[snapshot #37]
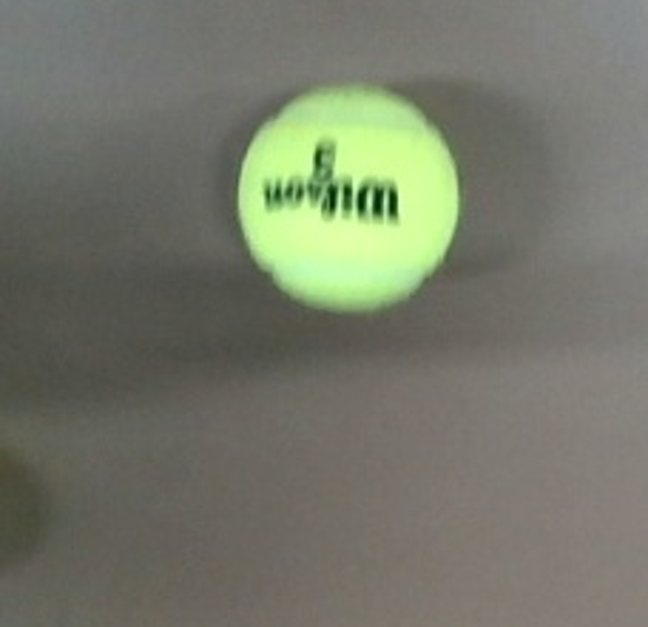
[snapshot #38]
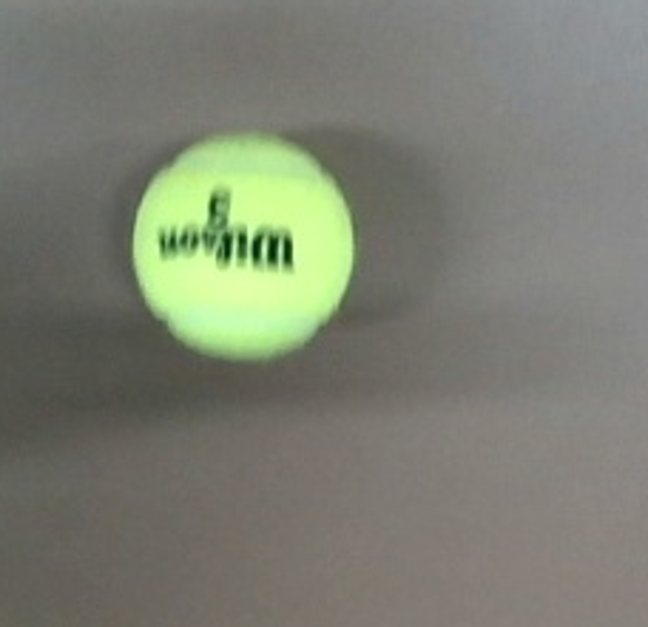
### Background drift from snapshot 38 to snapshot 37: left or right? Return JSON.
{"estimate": "right"}

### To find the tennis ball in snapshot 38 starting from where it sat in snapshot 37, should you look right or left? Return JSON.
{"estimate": "left"}

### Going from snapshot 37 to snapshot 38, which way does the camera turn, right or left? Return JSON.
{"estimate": "right"}

